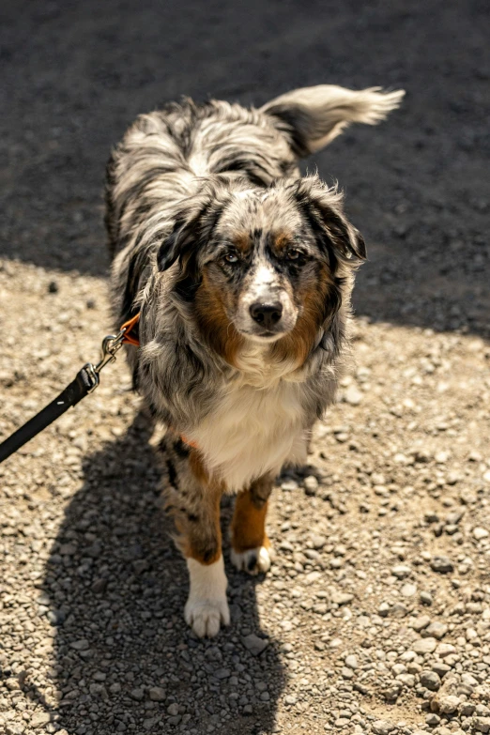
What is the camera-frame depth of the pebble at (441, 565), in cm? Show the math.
Edges: (429, 565), (453, 565)
Real size across the line of sight: about 10.5 cm
Size in pixels = 453 - 429 = 24 px
Focal length: about 790 px
Distance from the camera = focal length * real size / size in pixels = 790 * 10.5 / 24 = 345.6 cm
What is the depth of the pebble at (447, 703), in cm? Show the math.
Edges: (430, 703), (460, 704)
Real size across the line of sight: about 11.3 cm
Size in pixels = sqrt((460 - 430)^2 + (704 - 703)^2) = 30 px
Distance from the camera = focal length * real size / size in pixels = 790 * 11.3 / 30 = 297.6 cm
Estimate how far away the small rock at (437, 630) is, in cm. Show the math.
Edges: (428, 626), (446, 633)
Real size across the line of sight: about 8.0 cm
Size in pixels = sqrt((446 - 428)^2 + (633 - 626)^2) = 19 px
Distance from the camera = focal length * real size / size in pixels = 790 * 8.0 / 19 = 332.6 cm
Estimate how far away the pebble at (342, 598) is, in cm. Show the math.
Edges: (331, 598), (353, 598)
Real size across the line of sight: about 9.8 cm
Size in pixels = 353 - 331 = 22 px
Distance from the camera = focal length * real size / size in pixels = 790 * 9.8 / 22 = 351.9 cm
